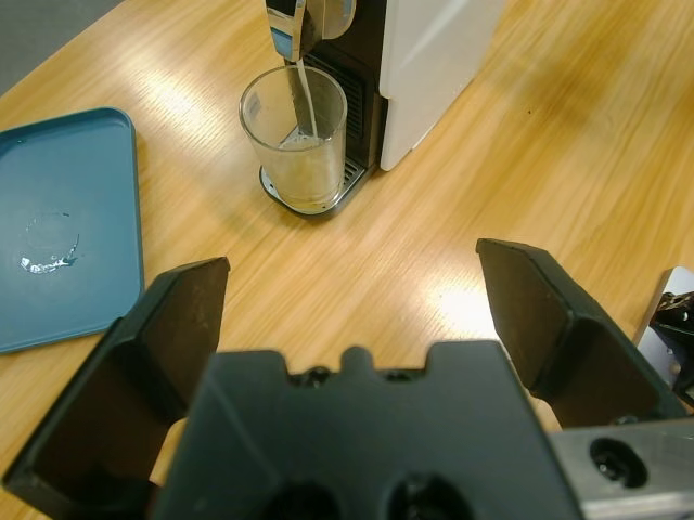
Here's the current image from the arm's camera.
Need depth of the coffee located at (309, 184) from the camera. I need it in centimeters. Answer in JSON.
Answer: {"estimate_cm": 25.5}
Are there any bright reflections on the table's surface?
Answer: Yes, light is reflecting off the glossy wood in bright patches.
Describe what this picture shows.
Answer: A dark gripper points over a light wooden table, where a coffee machine is pouring liquid into a clear glass and a blue tray sits to the left.
How much distance separates the camera from the spot at (187, 74)? I need it in centimeters. Answer in JSON.
Answer: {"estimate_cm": 36.2}
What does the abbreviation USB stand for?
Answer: Universal Serial Bus
